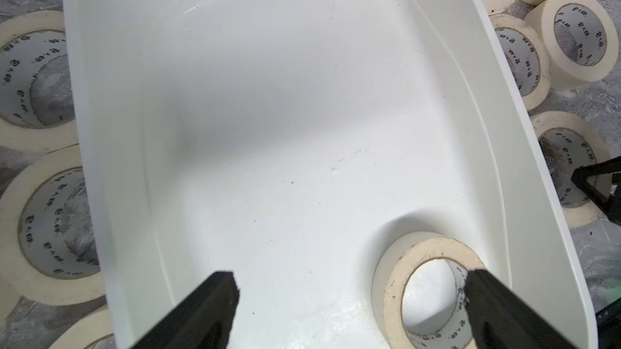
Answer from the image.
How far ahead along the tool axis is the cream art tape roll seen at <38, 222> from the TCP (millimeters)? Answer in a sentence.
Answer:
The along-axis distance from the fingertips to the cream art tape roll seen at <38, 222> works out to 102 mm.
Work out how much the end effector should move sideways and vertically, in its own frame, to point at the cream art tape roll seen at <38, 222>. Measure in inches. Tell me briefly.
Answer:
Go 9.9 in left and 2.7 in down.
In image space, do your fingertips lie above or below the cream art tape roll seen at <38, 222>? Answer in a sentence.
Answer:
The fingertips appear below the cream art tape roll seen at <38, 222> in the image.
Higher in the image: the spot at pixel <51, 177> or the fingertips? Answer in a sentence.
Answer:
The spot at pixel <51, 177> is higher in the image.
